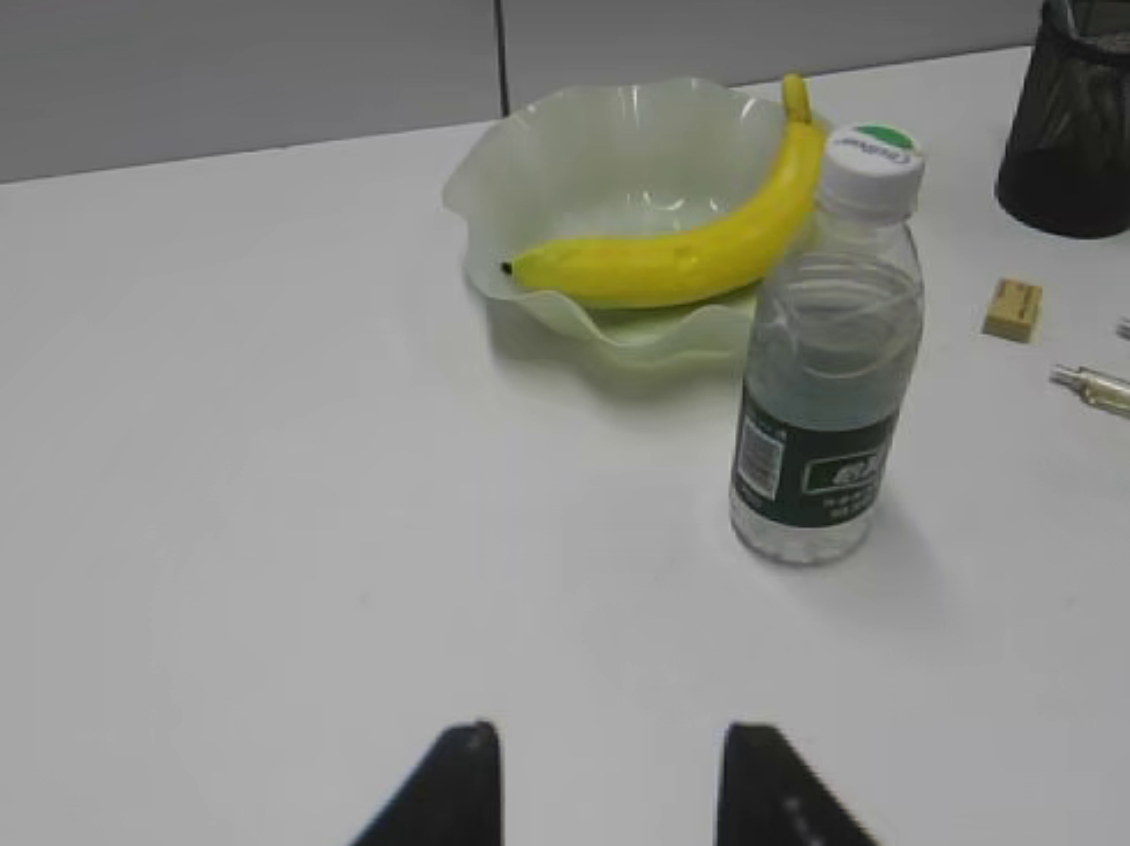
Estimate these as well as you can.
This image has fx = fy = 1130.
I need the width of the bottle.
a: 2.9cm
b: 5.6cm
b
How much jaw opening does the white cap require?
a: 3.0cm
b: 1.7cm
a
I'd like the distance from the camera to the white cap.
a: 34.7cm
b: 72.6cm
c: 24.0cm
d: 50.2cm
a
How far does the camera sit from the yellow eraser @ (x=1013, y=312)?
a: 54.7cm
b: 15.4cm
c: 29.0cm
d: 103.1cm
a
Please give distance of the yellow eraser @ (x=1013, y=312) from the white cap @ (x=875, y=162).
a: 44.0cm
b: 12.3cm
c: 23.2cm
c
